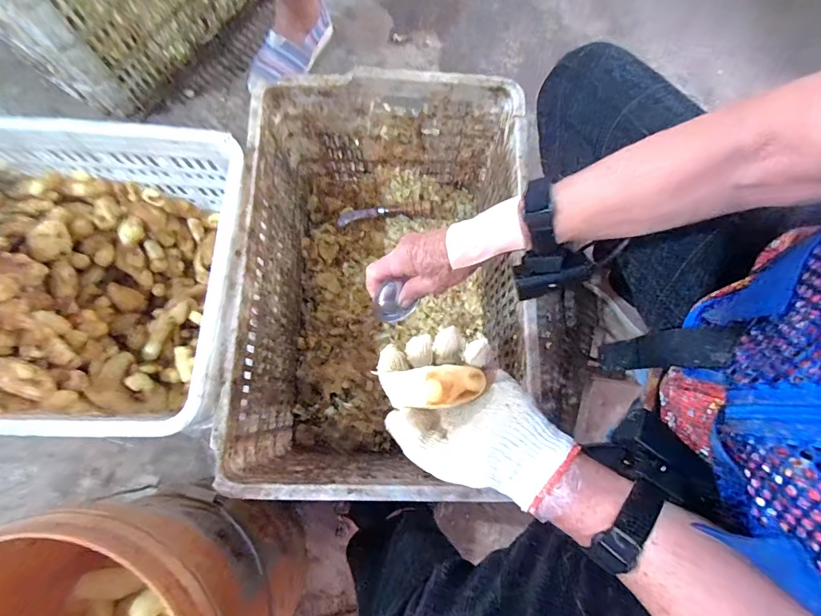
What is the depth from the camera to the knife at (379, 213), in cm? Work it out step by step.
Opposite edges: (336, 221), (411, 210)
Physical size across the view ~ 13.4 cm
Size in the image = sqrt((411 - 336)**2 + (221 - 210)**2) = 76 px
Focal length ~ 420 px
Distance = focal length * physical size / size in the image = 420 * 13.4 / 76 = 74.1 cm
